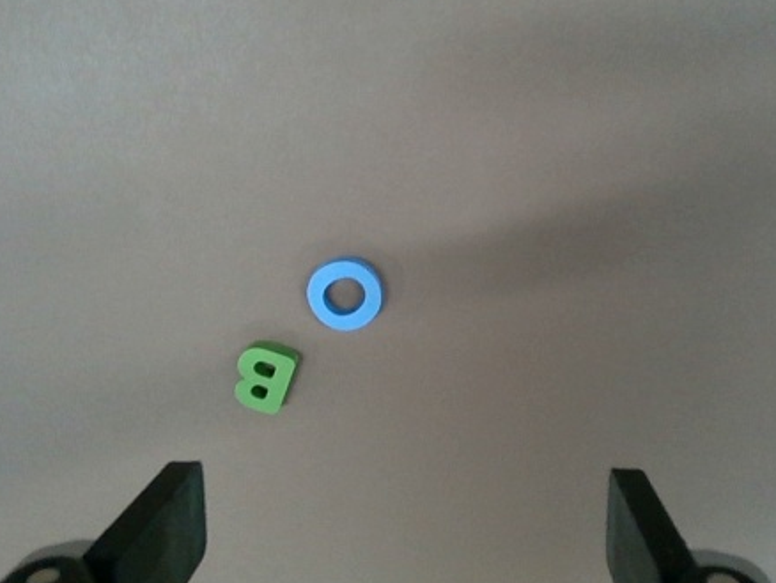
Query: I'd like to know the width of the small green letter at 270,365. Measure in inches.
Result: 1.0 in
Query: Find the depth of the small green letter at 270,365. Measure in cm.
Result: 32.1 cm
